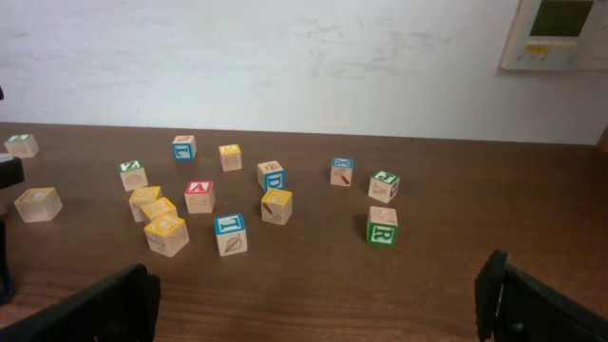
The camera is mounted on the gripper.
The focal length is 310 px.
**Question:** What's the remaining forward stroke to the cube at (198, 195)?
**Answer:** The fingertips would draw even with the cube at (198, 195) after a forward move of 0.263 m.

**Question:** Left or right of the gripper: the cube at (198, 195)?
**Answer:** The lateral correction needed for the cube at (198, 195) is to the left.

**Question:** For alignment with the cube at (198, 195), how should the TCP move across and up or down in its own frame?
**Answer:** The alignment correction needed for the cube at (198, 195) in gripper coordinates is 0.130 m left and 0.116 m down.

